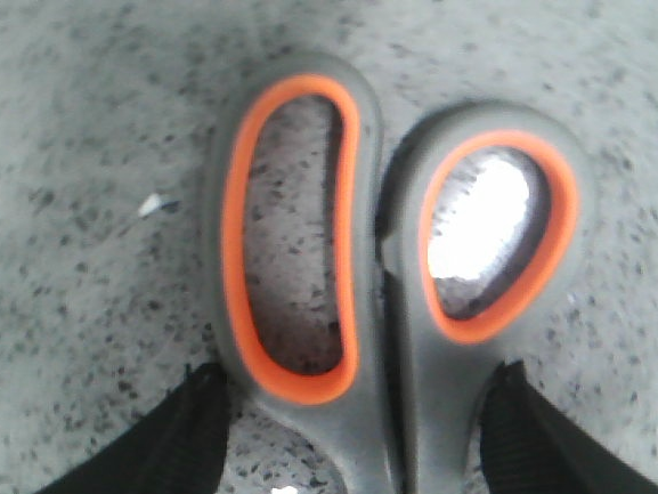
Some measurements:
Expressed in the hand's own frame, the displacement to the whole scissors at [404, 482] is 1.0 centimeters right, 1.6 centimeters down and 0.2 centimeters back.
